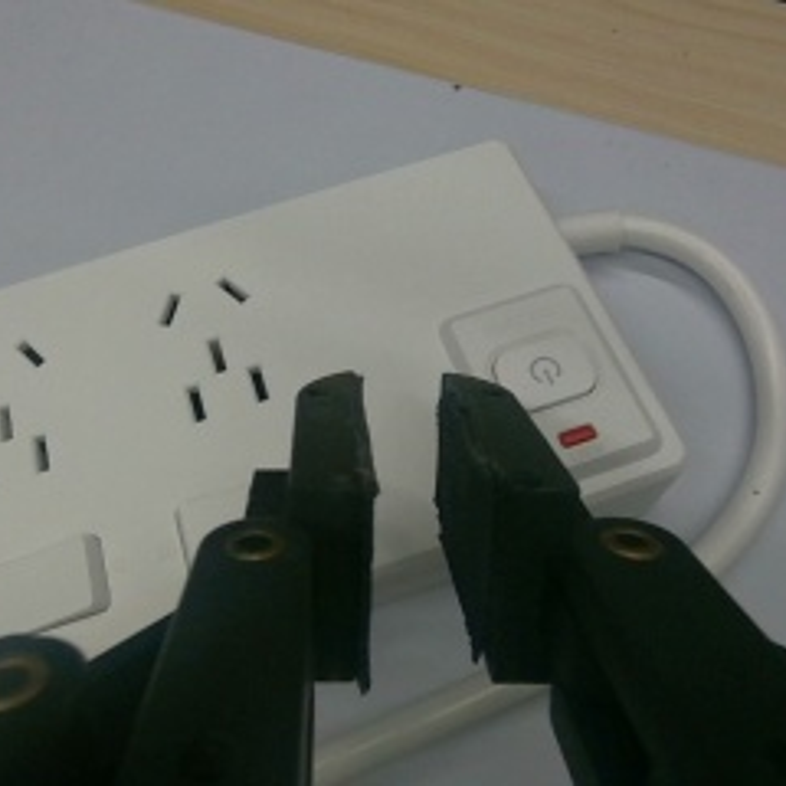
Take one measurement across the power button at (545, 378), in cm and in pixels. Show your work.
Real size ≈ 1.4 cm
Edges: (532, 337), (555, 406)
Size in the image = sqrt((555 - 532)^2 + (406 - 337)^2) = 73 px
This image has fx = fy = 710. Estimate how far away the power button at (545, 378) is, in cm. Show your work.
Depth = focal length * real size / size in the image = 710 * 1.4 / 73 = 13.6 cm
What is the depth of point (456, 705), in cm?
12.1
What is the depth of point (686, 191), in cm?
18.2
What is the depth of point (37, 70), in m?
0.227
